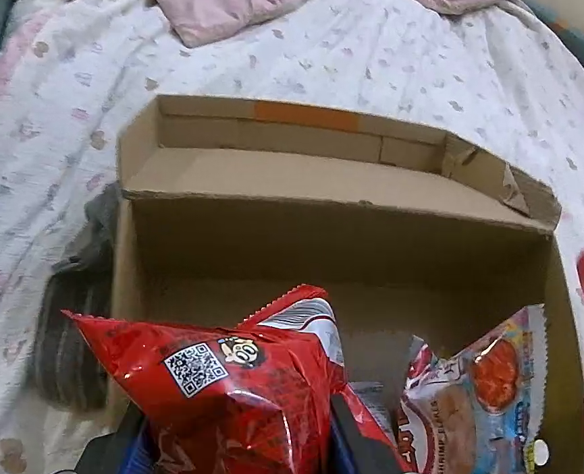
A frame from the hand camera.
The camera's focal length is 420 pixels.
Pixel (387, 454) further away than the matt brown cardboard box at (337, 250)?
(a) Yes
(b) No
(b)
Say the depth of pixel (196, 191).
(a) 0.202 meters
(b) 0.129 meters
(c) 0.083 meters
(a)
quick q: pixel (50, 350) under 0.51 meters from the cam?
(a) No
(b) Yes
(b)
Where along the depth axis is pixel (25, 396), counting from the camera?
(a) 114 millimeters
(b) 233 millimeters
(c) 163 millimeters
(b)
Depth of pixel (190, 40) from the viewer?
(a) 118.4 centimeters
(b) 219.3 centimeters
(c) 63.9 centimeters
(c)
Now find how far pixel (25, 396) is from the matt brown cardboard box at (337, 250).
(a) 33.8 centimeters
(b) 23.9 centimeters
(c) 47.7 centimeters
(b)
